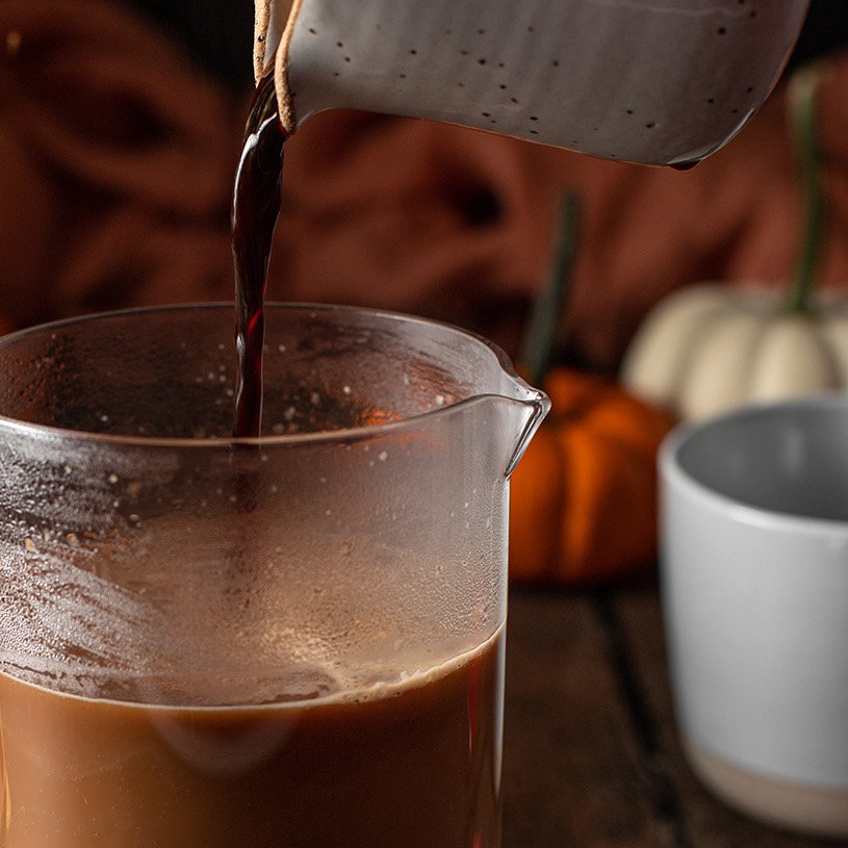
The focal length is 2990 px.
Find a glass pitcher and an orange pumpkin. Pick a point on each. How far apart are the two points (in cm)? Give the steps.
Glass pitcher: pixel (234, 786), depth ≈ 46.5 cm
Orange pumpkin: pixel (581, 456), depth ≈ 81.6 cm
Difference across the image ≈ 12.6 cm
Depth difference = 81.6 − 46.5 = 35.1 cm
Distance = √(difference across the image² + depth difference²) = √(12.6² + 35.1²) = 37.3 cm
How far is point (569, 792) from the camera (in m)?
0.670
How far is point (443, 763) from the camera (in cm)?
48.0
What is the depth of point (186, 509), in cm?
45.1
